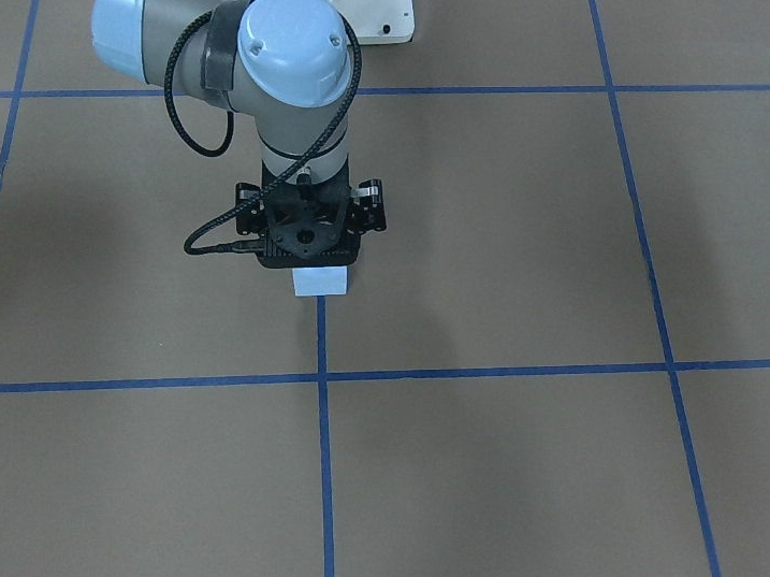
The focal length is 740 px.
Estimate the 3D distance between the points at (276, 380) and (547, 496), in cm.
32.0
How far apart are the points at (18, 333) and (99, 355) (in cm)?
9.7
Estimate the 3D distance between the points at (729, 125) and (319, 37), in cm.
72.0
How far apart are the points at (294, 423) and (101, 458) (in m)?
0.206
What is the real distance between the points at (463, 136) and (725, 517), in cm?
54.6
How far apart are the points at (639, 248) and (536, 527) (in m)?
0.369
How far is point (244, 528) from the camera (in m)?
0.766
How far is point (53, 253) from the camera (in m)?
0.882
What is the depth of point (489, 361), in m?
0.851
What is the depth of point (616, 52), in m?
1.057
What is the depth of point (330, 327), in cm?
85.8
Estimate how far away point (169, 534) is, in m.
0.756
